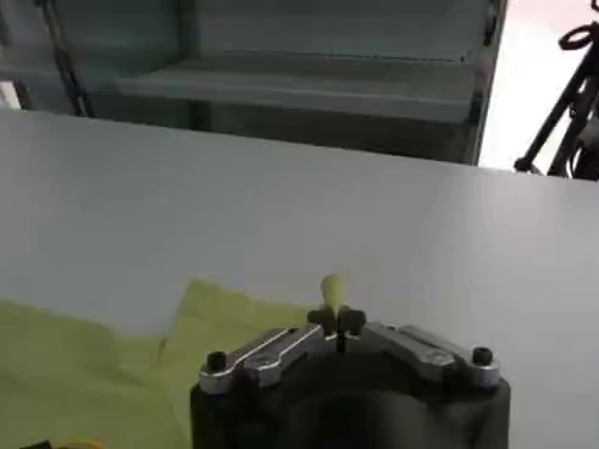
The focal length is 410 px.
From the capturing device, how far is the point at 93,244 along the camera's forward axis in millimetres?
302

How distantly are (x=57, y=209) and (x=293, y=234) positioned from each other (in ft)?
0.684

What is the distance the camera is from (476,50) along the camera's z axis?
3.299ft

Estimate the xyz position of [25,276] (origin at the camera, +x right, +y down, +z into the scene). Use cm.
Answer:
(-17.9, 3.4, 27.3)

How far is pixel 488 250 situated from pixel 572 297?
5.8 centimetres

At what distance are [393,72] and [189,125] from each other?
0.764m

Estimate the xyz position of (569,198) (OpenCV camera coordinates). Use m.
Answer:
(0.220, -0.022, 0.314)

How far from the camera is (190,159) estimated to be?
43.1 cm

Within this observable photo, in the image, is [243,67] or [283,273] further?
[243,67]

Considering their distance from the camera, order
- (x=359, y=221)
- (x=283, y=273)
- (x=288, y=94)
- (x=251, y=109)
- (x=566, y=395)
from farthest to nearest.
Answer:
(x=251, y=109) > (x=288, y=94) > (x=359, y=221) > (x=283, y=273) > (x=566, y=395)

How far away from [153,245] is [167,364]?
11.4 centimetres

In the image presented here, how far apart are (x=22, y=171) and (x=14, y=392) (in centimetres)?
31.0

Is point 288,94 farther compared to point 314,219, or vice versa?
point 288,94

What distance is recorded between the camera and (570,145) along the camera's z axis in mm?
768

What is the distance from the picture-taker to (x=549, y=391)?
0.560 ft

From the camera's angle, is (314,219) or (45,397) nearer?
(45,397)

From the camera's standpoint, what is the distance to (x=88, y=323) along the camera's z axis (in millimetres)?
230

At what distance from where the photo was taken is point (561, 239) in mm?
265

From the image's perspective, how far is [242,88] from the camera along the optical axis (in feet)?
3.189

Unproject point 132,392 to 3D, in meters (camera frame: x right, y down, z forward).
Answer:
(-0.077, 0.077, 0.189)

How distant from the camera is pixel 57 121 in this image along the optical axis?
1.900 ft

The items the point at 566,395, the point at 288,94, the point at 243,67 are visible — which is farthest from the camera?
the point at 243,67

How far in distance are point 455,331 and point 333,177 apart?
200 mm
